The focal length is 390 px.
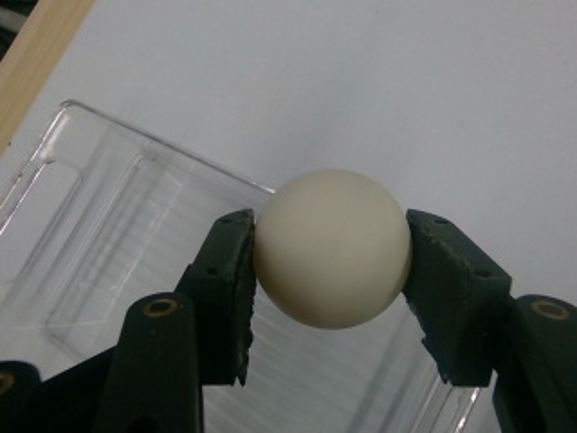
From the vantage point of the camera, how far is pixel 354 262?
0.253 ft

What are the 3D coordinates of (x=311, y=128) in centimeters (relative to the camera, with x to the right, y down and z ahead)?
(1.6, -6.2, 27.6)

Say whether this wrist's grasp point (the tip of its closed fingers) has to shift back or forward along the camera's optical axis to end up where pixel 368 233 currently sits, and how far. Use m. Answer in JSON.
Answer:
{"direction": "back", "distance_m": 0.034}

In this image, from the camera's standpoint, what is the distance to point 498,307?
0.064 metres

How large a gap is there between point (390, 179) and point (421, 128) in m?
0.040

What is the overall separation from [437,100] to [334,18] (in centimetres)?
10.1

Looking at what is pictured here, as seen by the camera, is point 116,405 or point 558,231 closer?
point 116,405

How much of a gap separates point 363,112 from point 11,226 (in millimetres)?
297

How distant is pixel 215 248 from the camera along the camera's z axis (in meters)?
0.079

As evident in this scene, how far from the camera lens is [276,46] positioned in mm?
298

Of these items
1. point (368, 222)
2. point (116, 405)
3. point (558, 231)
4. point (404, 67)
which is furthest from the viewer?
point (404, 67)

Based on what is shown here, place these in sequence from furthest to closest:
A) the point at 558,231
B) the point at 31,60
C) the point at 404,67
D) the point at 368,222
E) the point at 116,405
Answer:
the point at 31,60 → the point at 404,67 → the point at 558,231 → the point at 368,222 → the point at 116,405

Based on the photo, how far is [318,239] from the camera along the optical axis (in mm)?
78

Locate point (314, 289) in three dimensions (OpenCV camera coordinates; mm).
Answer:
(5, 15, 78)

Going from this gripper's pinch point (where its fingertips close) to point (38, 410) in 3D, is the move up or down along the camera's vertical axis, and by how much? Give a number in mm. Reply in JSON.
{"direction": "down", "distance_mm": 19}

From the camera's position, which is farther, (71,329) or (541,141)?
(71,329)

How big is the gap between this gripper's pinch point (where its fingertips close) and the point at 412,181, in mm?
155

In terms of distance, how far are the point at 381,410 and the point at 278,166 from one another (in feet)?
0.548

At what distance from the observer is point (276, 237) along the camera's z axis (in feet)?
0.269

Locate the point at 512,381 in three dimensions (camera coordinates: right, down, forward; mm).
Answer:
(35, 26, 60)

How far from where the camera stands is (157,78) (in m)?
0.321

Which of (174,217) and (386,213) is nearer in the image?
(386,213)

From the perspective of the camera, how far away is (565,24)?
0.806 feet

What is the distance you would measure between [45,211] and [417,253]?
326 mm

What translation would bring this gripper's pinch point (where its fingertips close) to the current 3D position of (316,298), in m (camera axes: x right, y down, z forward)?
(-0.006, 0.009, -0.035)

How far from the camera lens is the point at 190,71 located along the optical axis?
1.031 feet

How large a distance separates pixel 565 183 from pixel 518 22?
0.369 ft
